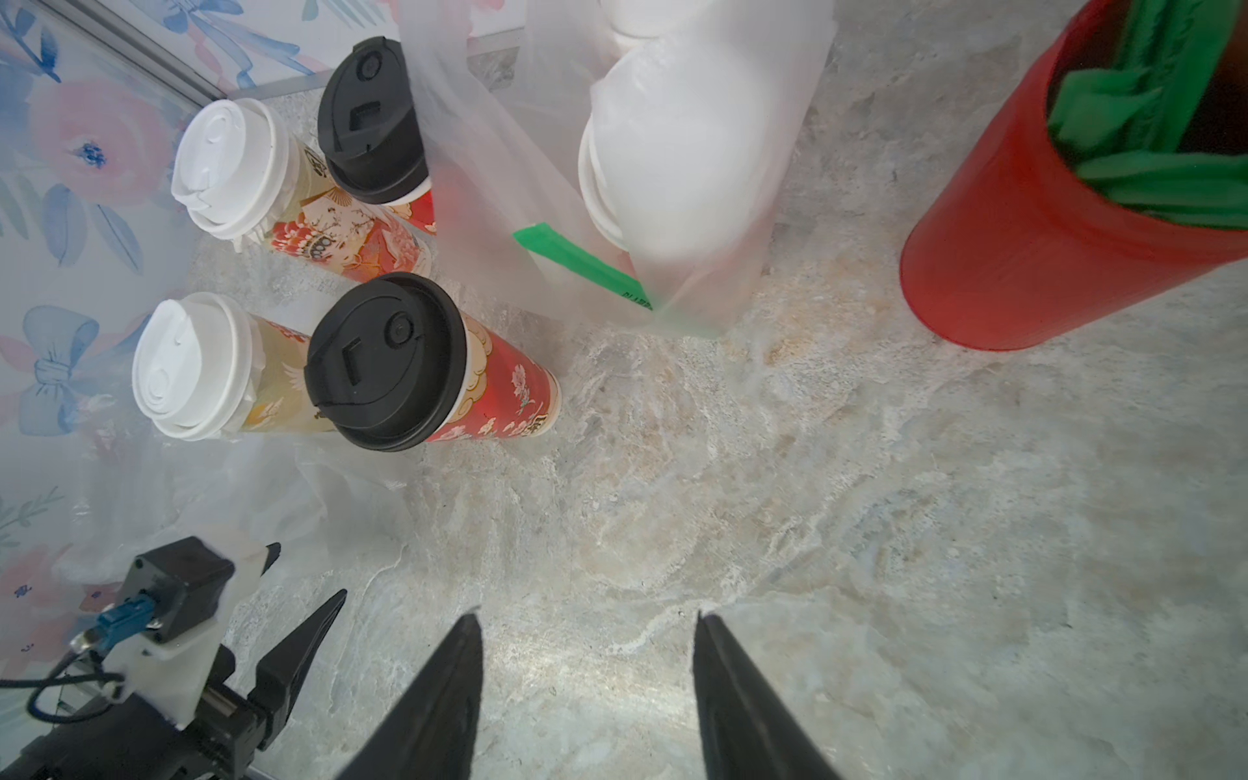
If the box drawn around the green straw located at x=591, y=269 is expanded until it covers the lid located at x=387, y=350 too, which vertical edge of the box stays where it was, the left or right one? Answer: Right.
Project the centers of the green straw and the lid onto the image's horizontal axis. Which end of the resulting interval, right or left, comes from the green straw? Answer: Right.
